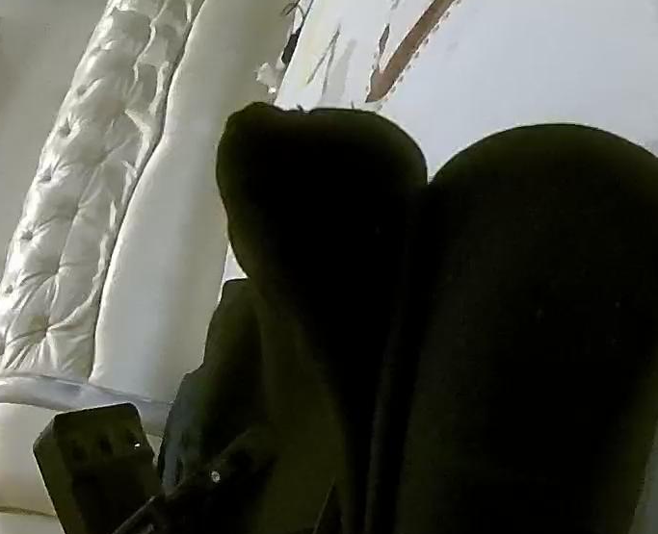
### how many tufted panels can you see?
One

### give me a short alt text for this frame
Dark rounded shapes near a tufted headboard

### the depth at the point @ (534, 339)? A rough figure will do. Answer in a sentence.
I'd say 95 mm.

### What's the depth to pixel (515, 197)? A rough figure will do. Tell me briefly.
Roughly 104 mm from the viewpoint.

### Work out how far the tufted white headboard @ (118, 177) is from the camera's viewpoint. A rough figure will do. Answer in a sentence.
The camera is 1334 mm from the tufted white headboard @ (118, 177).

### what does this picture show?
Two big dark rounded shapes fill the foreground, with a shiny tufted panel on the left, a pale surface with a brown streak behind them, and a black block-like part at the lower left.

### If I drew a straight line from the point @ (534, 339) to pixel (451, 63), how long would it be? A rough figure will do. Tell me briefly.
Straight line: 214 mm.

